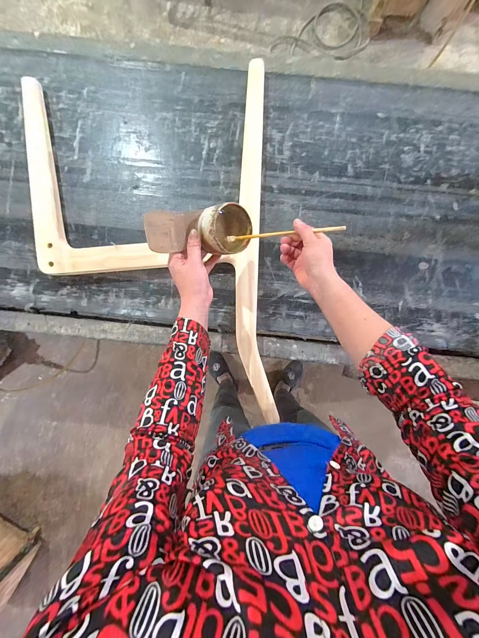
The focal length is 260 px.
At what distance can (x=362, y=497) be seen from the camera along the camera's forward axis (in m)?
0.23

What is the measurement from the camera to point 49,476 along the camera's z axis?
128.3cm

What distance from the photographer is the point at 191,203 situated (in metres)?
0.60

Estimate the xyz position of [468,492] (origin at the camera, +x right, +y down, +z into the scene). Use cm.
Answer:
(19.3, 14.6, 22.3)

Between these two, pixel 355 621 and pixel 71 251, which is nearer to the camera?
pixel 355 621

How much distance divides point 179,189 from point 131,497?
586mm

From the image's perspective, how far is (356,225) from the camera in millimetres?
591

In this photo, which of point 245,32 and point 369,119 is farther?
point 245,32

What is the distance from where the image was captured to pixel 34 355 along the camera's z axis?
4.252 ft

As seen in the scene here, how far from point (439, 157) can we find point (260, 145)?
1.305 feet

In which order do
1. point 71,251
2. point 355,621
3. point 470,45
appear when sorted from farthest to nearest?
point 470,45 > point 71,251 > point 355,621

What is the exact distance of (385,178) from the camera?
588mm

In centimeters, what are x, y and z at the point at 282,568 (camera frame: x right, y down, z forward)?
(2.9, 16.9, 17.8)

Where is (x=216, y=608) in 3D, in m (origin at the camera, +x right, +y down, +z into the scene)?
(-0.014, 0.173, 0.158)

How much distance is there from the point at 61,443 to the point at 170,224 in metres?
1.39

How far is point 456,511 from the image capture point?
0.23 meters

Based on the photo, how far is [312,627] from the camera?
14.8 cm

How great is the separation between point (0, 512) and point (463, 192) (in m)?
2.12

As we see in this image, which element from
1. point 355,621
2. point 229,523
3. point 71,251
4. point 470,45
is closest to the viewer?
point 355,621

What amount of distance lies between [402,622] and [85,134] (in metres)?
0.86

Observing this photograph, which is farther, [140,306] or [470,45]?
[470,45]

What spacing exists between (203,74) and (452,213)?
2.092 ft

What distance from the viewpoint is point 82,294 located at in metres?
0.60
